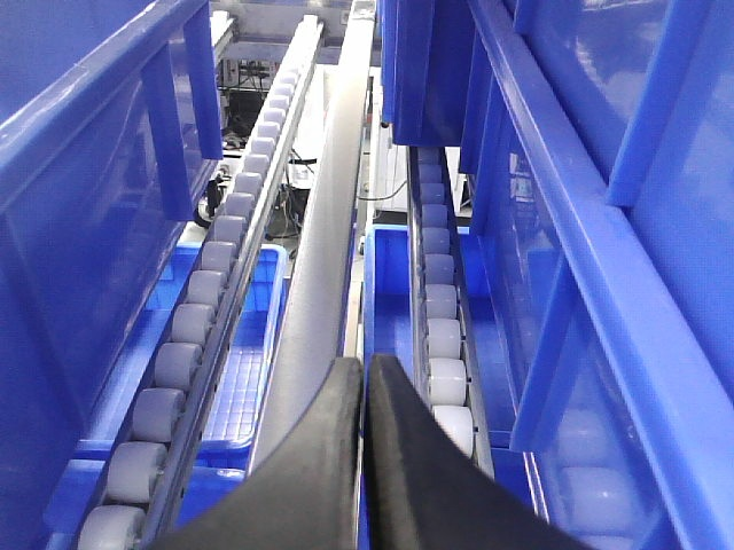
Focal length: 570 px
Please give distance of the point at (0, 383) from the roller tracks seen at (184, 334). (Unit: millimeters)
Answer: Roughly 150 millimetres in a straight line.
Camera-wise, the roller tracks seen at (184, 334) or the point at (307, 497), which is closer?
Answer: The nearer one is the point at (307, 497).
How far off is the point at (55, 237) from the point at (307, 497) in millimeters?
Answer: My estimate is 235 millimetres.
